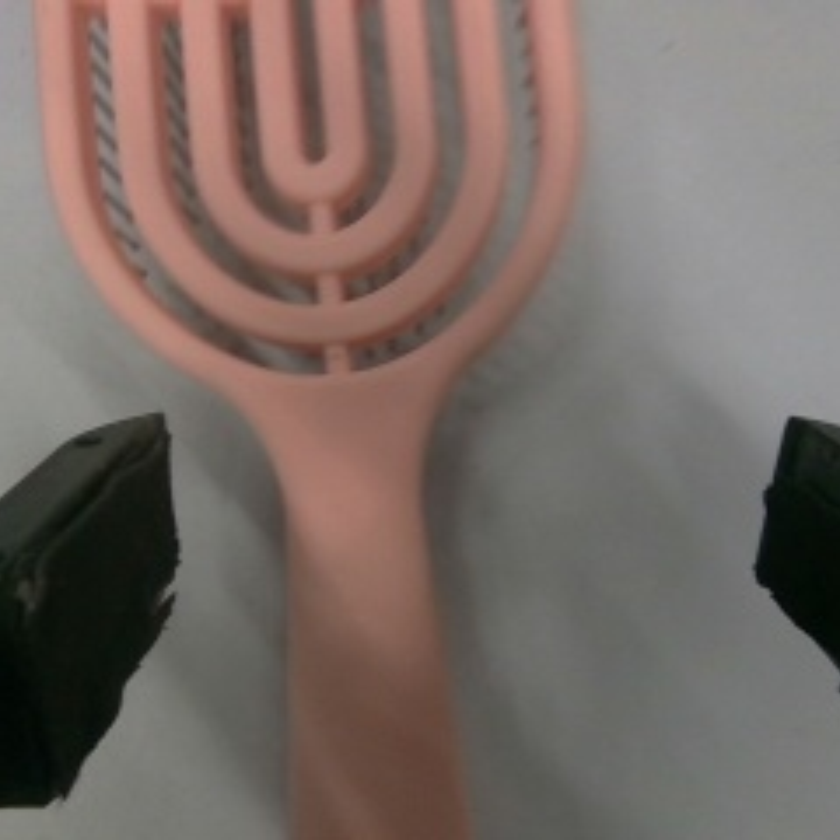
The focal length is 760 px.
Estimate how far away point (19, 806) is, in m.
0.066
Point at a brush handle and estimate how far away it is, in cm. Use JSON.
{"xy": [372, 733], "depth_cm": 10.2}
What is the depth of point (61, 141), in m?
0.100
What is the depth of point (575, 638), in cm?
13.2
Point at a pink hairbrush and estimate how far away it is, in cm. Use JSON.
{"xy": [316, 271], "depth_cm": 10.5}
